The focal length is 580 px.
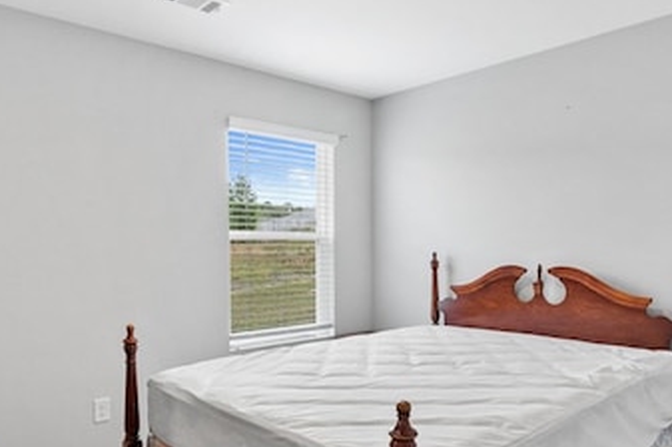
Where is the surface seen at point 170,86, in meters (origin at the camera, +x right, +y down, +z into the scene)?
(-0.96, -0.79, 3.48)

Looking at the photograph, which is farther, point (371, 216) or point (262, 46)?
point (371, 216)

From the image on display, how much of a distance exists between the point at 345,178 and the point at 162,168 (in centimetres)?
147

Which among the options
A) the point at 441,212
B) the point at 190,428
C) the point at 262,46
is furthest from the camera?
the point at 441,212

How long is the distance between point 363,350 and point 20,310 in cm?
172

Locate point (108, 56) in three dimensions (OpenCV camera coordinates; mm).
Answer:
(-1230, -898, 3246)

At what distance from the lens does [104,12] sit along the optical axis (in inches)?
118

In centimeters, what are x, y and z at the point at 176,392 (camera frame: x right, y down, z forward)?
(-61, 65, 220)

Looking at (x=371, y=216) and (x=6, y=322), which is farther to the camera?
(x=371, y=216)

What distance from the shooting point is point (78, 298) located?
122 inches

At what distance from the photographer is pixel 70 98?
10.2 feet

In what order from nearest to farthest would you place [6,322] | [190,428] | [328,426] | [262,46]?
[328,426] → [190,428] → [6,322] → [262,46]

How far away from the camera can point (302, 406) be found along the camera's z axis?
6.21ft

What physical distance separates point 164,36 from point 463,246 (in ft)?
7.37

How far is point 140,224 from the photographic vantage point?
3.33m

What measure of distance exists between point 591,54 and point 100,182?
2800 mm

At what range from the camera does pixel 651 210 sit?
297 centimetres

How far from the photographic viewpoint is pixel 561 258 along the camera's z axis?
131 inches

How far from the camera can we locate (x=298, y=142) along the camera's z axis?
4.16 m

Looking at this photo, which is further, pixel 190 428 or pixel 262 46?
pixel 262 46

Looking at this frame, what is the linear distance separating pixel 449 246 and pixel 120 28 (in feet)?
7.91

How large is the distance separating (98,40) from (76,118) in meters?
0.45

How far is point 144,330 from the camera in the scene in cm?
330
